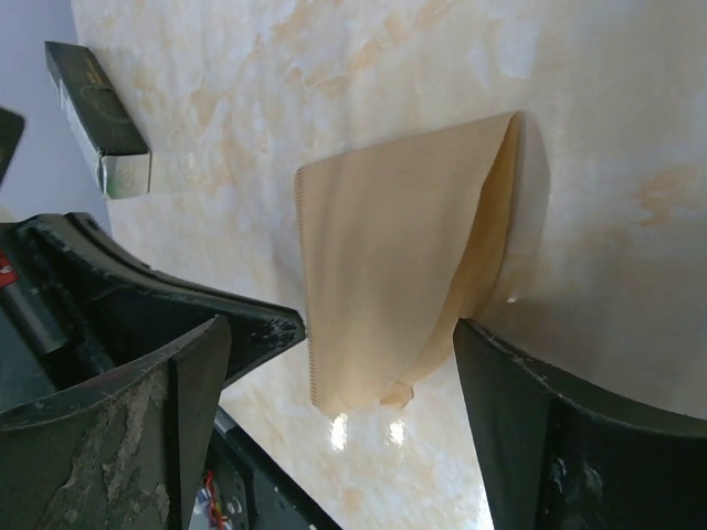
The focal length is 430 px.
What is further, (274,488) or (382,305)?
(274,488)

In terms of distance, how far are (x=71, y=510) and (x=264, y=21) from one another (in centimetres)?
21.3

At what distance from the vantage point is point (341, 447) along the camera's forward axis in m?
0.23

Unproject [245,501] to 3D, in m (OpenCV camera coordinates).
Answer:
(-0.086, 0.187, 0.344)

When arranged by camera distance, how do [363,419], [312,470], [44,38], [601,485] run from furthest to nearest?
1. [44,38]
2. [312,470]
3. [363,419]
4. [601,485]

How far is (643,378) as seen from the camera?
4.44 inches

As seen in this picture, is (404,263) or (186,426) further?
(404,263)

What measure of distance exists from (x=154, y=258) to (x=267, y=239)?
0.775ft

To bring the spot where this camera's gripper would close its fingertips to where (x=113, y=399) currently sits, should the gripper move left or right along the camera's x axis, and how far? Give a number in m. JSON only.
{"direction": "left", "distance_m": 0.040}

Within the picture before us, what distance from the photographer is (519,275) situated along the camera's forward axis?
0.13 meters

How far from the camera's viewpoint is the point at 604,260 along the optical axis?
0.11 meters

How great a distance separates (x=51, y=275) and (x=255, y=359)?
0.294 ft

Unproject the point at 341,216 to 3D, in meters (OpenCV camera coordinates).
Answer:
(-0.005, -0.021, 0.179)

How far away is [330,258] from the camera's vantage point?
18.4cm

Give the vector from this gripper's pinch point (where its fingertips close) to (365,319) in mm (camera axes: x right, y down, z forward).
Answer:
(8, -1, 14)

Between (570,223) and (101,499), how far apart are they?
0.406 feet

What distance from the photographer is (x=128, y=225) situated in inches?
18.95

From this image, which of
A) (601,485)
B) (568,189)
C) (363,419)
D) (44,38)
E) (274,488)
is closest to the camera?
(601,485)

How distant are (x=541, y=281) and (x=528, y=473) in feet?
0.19

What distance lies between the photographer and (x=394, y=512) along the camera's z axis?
8.28 inches

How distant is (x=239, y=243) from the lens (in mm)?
279

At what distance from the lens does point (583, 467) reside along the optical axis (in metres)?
0.07

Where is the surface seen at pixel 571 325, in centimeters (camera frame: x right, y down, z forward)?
(6.3, 1.6, 12.5)

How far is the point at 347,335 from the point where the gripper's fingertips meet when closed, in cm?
2.5

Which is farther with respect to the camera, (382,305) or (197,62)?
(197,62)

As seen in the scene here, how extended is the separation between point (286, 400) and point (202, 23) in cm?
23.6

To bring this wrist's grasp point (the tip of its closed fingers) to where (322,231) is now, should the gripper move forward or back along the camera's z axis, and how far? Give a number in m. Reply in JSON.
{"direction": "forward", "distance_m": 0.044}
